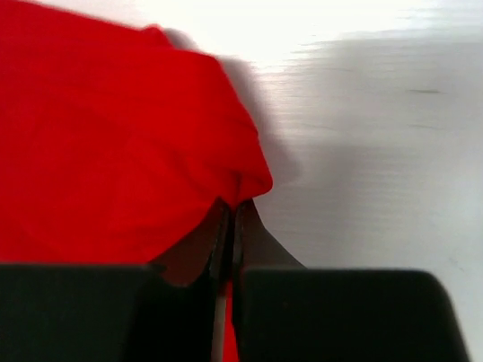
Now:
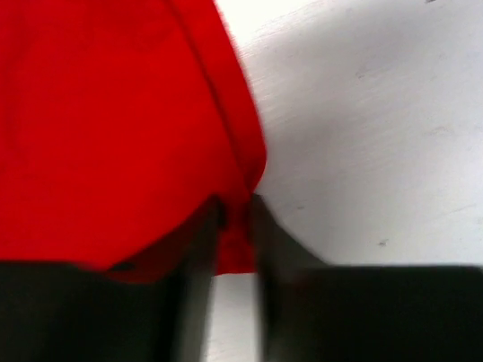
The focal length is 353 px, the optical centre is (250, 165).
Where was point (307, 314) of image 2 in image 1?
on the gripper
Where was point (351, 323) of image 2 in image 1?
on the gripper
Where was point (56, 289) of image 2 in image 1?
on the gripper
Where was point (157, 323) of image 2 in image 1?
on the gripper
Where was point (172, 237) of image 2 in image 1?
on the gripper
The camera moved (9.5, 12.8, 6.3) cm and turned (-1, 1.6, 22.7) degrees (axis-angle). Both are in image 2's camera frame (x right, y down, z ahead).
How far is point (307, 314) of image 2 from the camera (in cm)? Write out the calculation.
In image 1: it moves with the camera, so can't triangulate
Depth ≈ 3.7 cm
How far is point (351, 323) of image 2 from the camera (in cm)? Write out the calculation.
In image 1: it moves with the camera, so can't triangulate
Depth ≈ 3.1 cm
